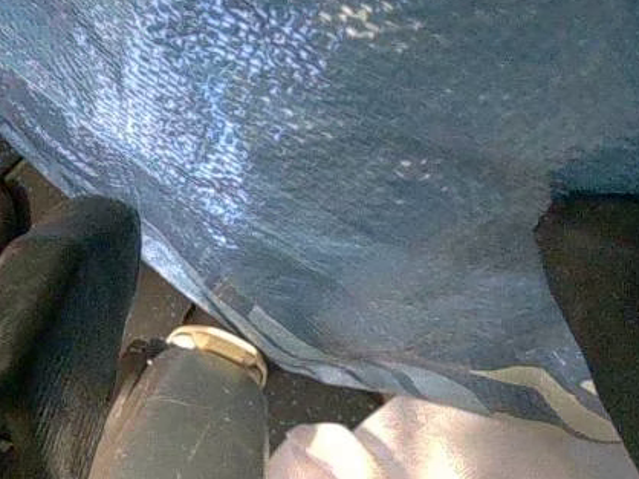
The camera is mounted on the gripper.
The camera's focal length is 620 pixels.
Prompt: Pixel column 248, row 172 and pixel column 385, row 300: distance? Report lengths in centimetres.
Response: My estimate is 4.9 cm.

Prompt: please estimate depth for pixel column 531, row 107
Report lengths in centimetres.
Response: Somewhere near 8.4 cm.

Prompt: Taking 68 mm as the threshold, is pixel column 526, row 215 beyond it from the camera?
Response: Yes.

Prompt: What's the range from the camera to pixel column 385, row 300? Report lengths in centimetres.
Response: 14.9 cm, roughly.

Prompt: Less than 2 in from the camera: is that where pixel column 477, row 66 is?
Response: No.

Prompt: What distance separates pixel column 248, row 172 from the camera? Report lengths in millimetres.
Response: Estimated at 121 mm.

